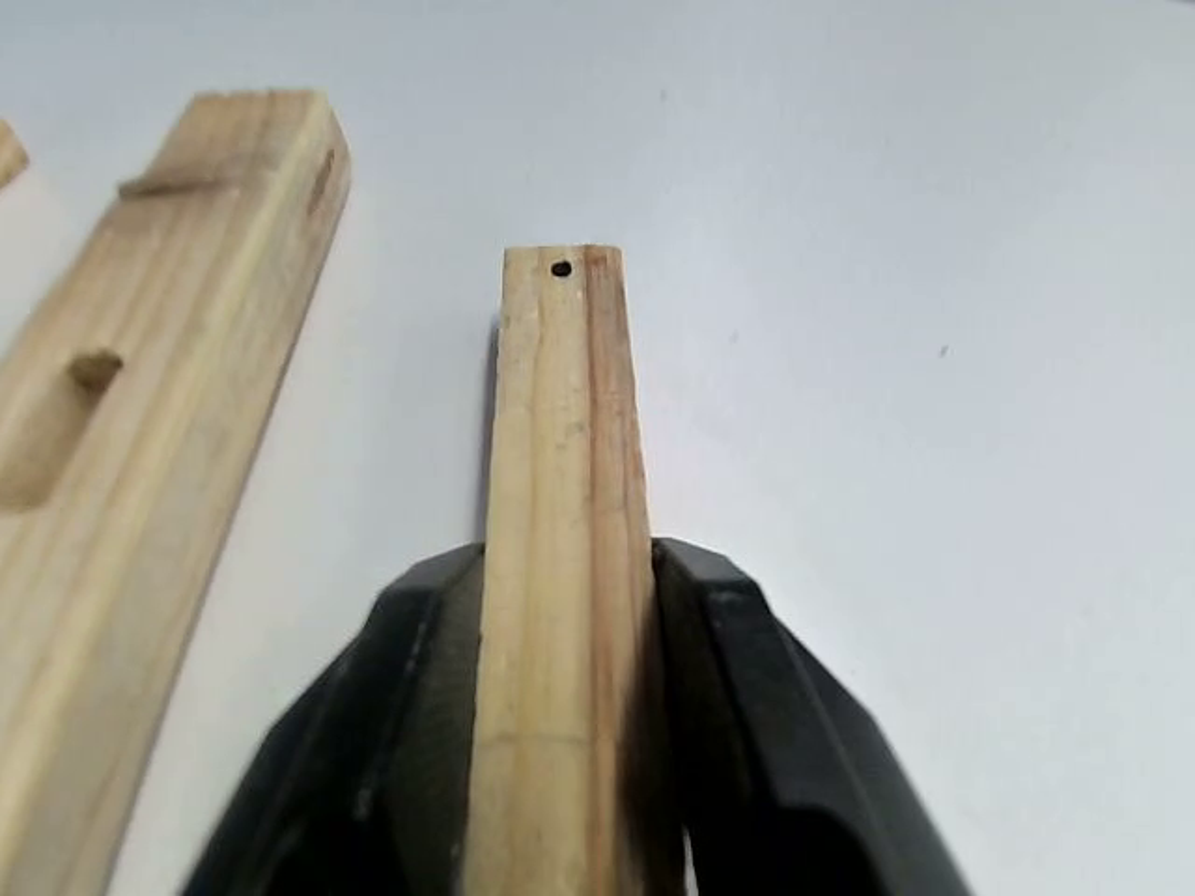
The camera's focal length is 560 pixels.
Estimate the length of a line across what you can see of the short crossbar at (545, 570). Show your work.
Physical span ≈ 2.7 cm
Edges: (484, 568), (652, 575)
Apparent span = √((652 − 484)² + (575 − 568)²) = 168 px
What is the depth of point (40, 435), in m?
0.101
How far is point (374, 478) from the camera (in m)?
0.121
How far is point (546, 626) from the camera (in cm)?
8.4
